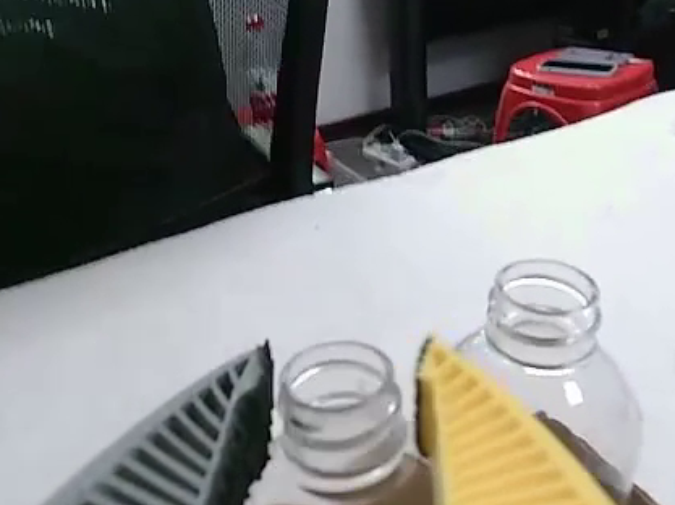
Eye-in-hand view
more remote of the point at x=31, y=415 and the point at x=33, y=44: the point at x=33, y=44
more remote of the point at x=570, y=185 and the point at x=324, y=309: the point at x=570, y=185
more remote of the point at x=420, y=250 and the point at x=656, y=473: the point at x=420, y=250
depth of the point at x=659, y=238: 36.6 cm
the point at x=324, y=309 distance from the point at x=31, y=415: 12.6 cm
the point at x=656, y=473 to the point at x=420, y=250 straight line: 15.9 cm
